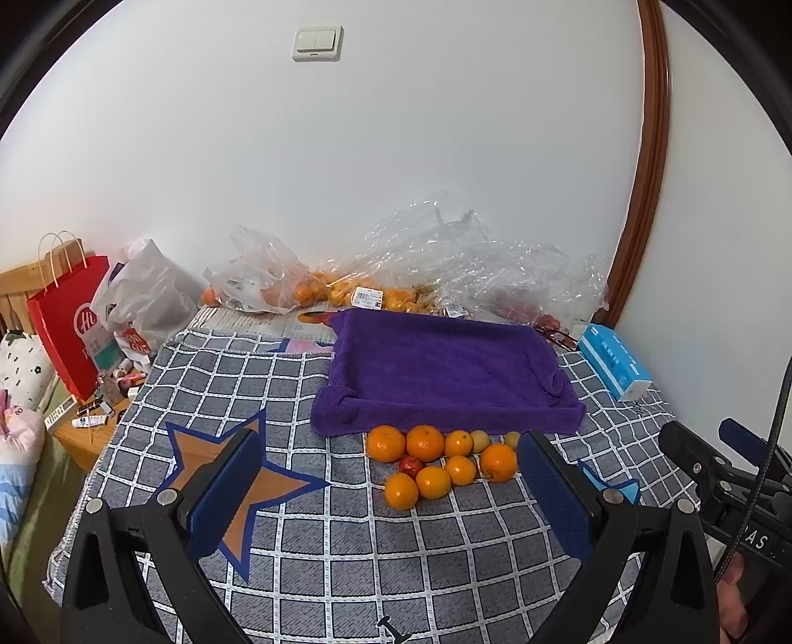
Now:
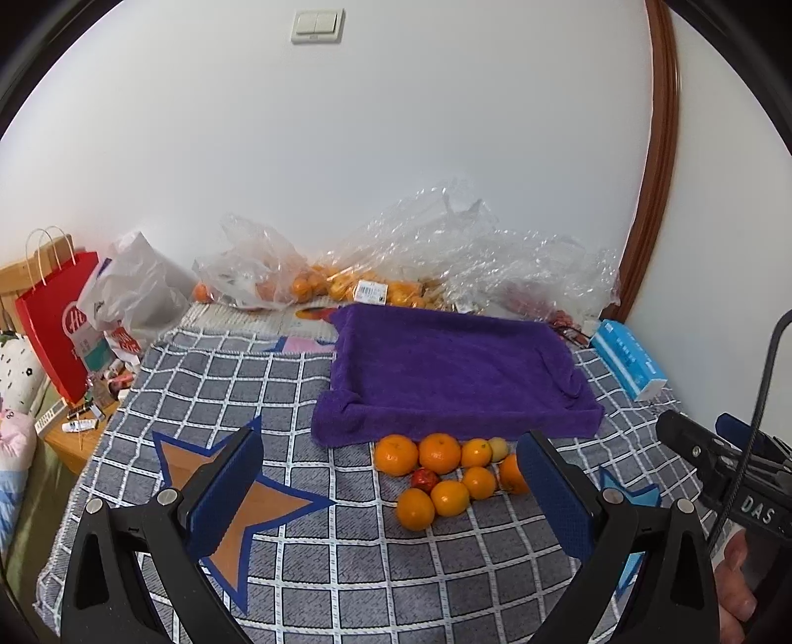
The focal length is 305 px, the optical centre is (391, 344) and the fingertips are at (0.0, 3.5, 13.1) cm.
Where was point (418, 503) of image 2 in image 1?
[403, 485]
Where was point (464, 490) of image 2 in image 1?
[446, 476]
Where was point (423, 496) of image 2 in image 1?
[409, 479]
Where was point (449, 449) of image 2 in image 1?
[434, 439]
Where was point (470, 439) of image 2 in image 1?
[453, 431]
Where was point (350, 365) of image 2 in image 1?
[347, 364]
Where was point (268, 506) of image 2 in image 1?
[271, 487]
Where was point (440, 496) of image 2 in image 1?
[423, 480]
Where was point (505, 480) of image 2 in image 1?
[484, 468]
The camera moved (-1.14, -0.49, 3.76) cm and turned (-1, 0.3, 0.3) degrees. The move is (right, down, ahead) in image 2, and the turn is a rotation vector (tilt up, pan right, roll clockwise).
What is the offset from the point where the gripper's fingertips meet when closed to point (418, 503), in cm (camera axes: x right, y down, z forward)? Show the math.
In image 1: (403, 485)
Lens distortion: too large to triangulate
Depth by eye ~ 22.3 cm
Right of the camera ~ 2.2 cm
Down from the camera ~ 12.9 cm
From the fingertips = (right, down, depth) - fingertips = (2.2, 12.9, 22.3) - (0.0, 3.5, 13.1) = (2.2, 9.4, 9.2) cm
Is that point where the fingertips would close? no
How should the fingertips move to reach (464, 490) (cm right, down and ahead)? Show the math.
In image 1: (446, 476)
Lens distortion: too large to triangulate
Depth by eye ~ 23.6 cm
Right of the camera ~ 6.2 cm
Down from the camera ~ 12.6 cm
From the fingertips = (right, down, depth) - fingertips = (6.2, 12.6, 23.6) - (0.0, 3.5, 13.1) = (6.2, 9.1, 10.5) cm
Is that point where the fingertips would close? no
